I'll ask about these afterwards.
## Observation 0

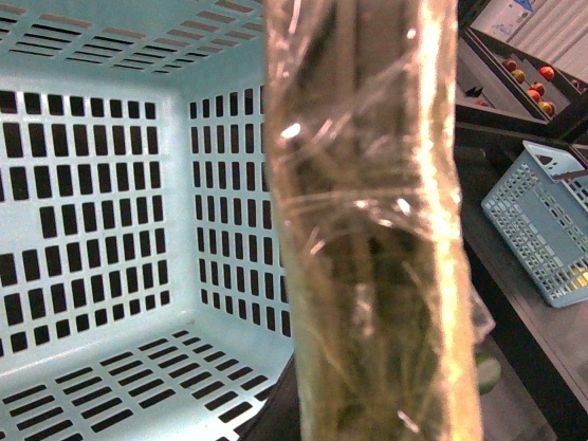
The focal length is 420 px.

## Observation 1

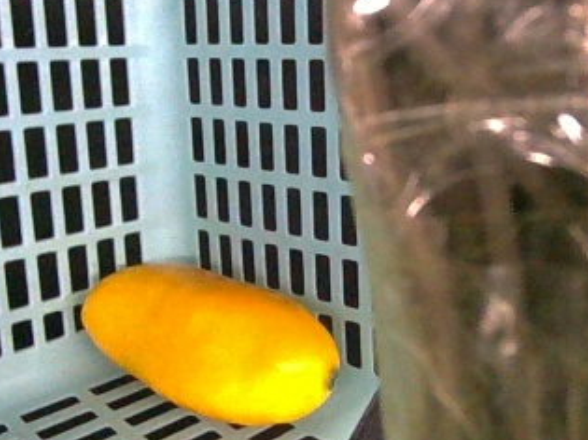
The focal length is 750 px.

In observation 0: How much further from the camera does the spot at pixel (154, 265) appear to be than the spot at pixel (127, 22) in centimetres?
approx. 12.2cm
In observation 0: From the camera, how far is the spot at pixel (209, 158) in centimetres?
approx. 31.3cm
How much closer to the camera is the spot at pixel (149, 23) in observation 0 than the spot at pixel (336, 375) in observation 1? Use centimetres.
8.9cm
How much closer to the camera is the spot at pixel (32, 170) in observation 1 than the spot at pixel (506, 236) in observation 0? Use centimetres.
64.8cm
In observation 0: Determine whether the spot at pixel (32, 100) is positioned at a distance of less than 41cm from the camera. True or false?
true
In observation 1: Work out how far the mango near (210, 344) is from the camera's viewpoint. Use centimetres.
approx. 29.5cm
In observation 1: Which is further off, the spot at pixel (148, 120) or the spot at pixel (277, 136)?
the spot at pixel (148, 120)
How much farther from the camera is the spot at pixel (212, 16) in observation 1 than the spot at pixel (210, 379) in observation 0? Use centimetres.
4.3cm
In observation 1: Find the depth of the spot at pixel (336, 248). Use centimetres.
approx. 29.6cm
